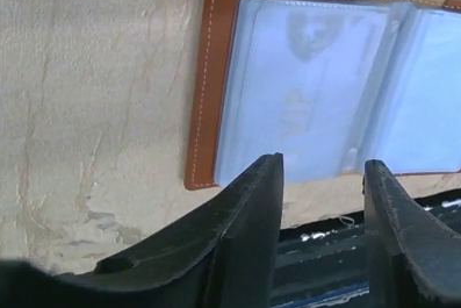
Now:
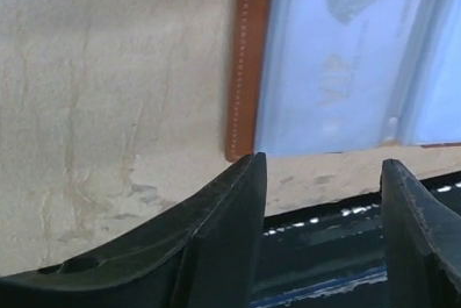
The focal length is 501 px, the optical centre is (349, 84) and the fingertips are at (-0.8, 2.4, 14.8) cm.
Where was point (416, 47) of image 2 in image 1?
[376, 83]
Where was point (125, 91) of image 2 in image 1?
[84, 121]
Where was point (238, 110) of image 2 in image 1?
[198, 143]
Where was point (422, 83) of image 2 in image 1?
[381, 117]
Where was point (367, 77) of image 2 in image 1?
[327, 111]
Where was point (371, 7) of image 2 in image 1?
[332, 46]
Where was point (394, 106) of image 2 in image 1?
[354, 138]
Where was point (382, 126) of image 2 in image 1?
[342, 156]
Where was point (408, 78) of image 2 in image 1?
[368, 112]
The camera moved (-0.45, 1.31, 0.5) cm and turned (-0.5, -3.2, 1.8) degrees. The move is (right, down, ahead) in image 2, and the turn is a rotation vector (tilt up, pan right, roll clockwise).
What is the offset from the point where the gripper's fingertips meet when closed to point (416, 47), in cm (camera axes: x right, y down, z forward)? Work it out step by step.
Match in image 1: (376, 83)
Lens distortion: small
Without the rotation = (376, 83) rotated by (0.5, 3.2, -1.8) degrees = (404, 77)
Parallax in y = 77 - 47 = 30 px
Pixels from centre = 77 - 84 = -7 px
Depth = (focal length * move down - pixels from centre * move ahead) / parallax = (501 * 1.31 - (-7) * 0.5) / 30 = (656.31 - (-3.5)) / 30 = 659.81 / 30 = 22.0 cm
Right of the camera = (x - centre x) * depth / focal length = (416 - 349) * 22.0 / 501 = 2.9 cm
Down from the camera = (y - centre y) * depth / focal length = (47 - 84) * 22.0 / 501 = -1.6 cm
From the fingertips = (right, down, depth) - fingertips = (2.9, -1.6, 22.0) - (-0.8, 2.4, 14.8) = (3.7, -4.0, 7.2) cm
If I closed now, would that point be between the fingertips? no
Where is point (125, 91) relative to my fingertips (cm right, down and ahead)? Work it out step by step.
Match in image 1: (84, 121)
Lens distortion: small
Without the rotation = (84, 121) rotated by (0.5, 3.2, -1.8) degrees = (120, 123)
Parallax in y = 123 - 91 = 32 px
Pixels from centre = 123 - 84 = 39 px
Depth = (focal length * move down - pixels from centre * move ahead) / parallax = (501 * 1.31 - 39 * 0.5) / 32 = (656.31 - 19.5) / 32 = 636.81 / 32 = 19.9 cm
Right of the camera = (x - centre x) * depth / focal length = (125 - 349) * 19.9 / 501 = -8.9 cm
Down from the camera = (y - centre y) * depth / focal length = (91 - 84) * 19.9 / 501 = 0.3 cm
From the fingertips = (right, down, depth) - fingertips = (-8.9, 0.3, 19.9) - (-0.8, 2.4, 14.8) = (-8.1, -2.1, 5.1) cm
If I closed now, would that point be between the fingertips? no
